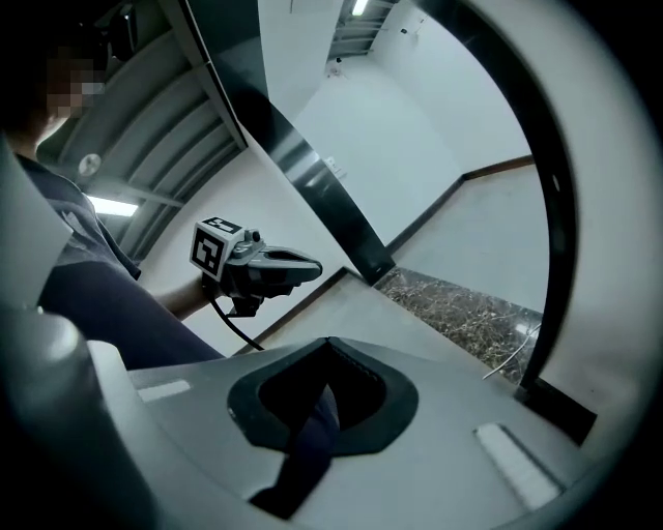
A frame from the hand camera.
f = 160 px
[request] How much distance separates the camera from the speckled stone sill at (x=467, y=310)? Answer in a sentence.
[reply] It's about 0.81 meters away.
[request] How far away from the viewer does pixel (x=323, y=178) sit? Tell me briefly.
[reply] 1.60 meters, roughly.
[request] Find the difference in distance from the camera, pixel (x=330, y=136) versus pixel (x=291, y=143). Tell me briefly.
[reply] 0.38 meters.
